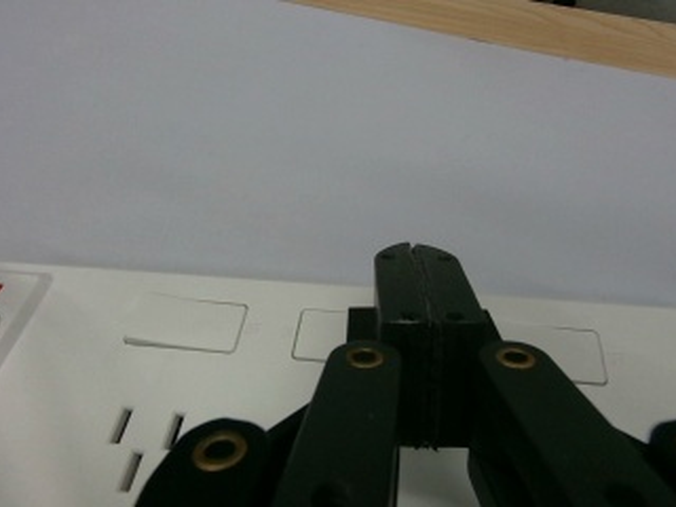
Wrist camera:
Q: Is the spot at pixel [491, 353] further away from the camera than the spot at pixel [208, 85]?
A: no
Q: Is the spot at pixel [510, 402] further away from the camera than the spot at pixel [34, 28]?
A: no
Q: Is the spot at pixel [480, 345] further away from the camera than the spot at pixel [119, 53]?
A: no
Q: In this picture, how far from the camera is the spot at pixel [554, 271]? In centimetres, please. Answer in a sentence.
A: The depth of the spot at pixel [554, 271] is 14.7 centimetres.
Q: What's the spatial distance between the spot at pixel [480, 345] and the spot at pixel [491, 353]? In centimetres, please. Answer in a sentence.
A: The 3D distance between the spot at pixel [480, 345] and the spot at pixel [491, 353] comes to 0.6 centimetres.
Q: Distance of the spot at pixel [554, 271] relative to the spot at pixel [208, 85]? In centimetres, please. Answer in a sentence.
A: A string stretched from the spot at pixel [208, 85] to the spot at pixel [554, 271] would measure 18.1 centimetres.
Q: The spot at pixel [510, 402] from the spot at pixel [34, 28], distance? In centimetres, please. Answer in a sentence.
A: The spot at pixel [510, 402] and the spot at pixel [34, 28] are 33.4 centimetres apart.
